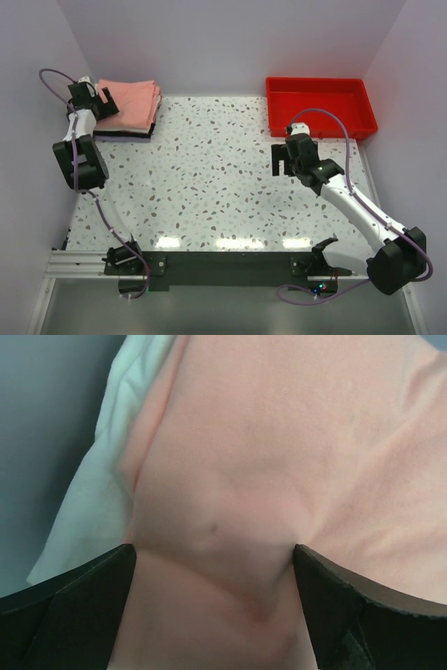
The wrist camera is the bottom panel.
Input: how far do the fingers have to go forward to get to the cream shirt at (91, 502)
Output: It's 0.6 cm.
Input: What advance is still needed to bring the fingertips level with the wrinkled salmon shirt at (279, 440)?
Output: 3.4 cm.
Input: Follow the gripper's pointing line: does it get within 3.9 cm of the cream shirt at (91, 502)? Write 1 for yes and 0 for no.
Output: 0
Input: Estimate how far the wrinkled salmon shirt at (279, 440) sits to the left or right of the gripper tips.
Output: Roughly 3.4 cm to the right.
